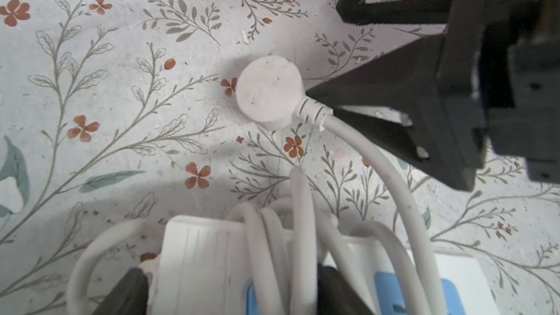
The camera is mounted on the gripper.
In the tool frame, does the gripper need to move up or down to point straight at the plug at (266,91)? up
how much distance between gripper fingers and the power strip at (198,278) 1.4 centimeters
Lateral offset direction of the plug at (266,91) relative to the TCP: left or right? right
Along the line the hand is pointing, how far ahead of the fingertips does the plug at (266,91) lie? 7.9 centimeters
